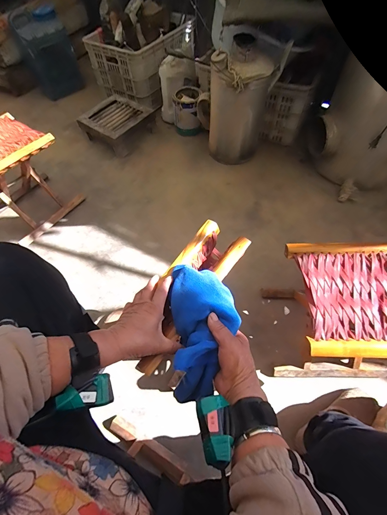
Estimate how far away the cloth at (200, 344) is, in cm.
42.4
